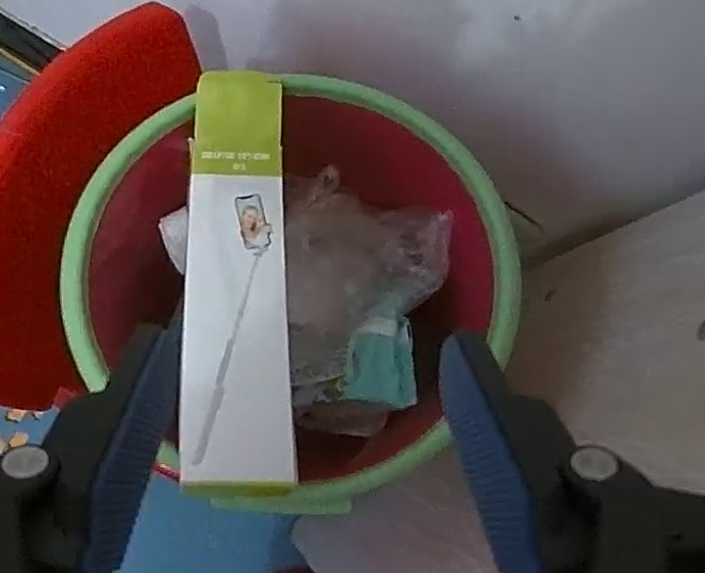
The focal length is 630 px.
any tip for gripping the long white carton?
Grip it lightly across its narrow width so the cardboard doesn't get crushed.
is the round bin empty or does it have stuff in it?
has stuff in it
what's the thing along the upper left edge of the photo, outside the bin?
It's a bright red object with a curved edge and a fuzzy-looking surface.
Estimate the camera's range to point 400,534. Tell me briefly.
0.483 m or so.
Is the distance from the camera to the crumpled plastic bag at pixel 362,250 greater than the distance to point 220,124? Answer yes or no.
yes
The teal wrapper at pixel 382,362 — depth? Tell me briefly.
Close to 0.380 m.
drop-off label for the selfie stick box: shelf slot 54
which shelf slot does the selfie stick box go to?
slot 54
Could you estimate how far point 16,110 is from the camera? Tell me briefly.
Maybe 0.312 m.
